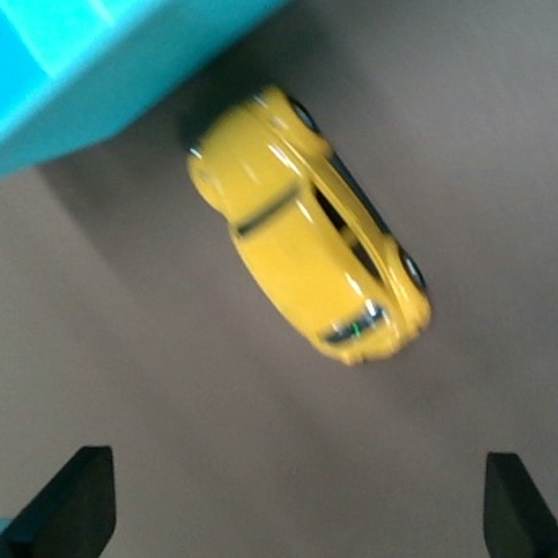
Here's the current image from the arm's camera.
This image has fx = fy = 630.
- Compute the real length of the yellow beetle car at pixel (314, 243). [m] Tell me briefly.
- Around 0.104 m long.
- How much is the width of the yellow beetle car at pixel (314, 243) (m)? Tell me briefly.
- Around 0.049 m across.
